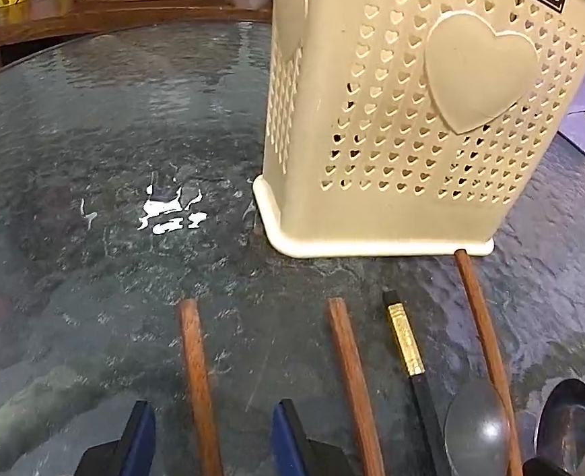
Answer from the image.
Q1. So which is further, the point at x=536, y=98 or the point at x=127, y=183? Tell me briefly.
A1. the point at x=127, y=183

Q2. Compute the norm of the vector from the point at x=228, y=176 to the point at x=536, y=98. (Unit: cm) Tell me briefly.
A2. ~16.6cm

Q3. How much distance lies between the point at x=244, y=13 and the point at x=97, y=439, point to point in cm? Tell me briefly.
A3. About 67.9cm.

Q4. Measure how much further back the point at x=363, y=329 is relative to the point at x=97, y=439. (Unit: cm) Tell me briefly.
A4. The point at x=363, y=329 is farther by 5.6cm.

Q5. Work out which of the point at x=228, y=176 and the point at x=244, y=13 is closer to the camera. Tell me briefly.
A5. Pretty sure it's the point at x=228, y=176.

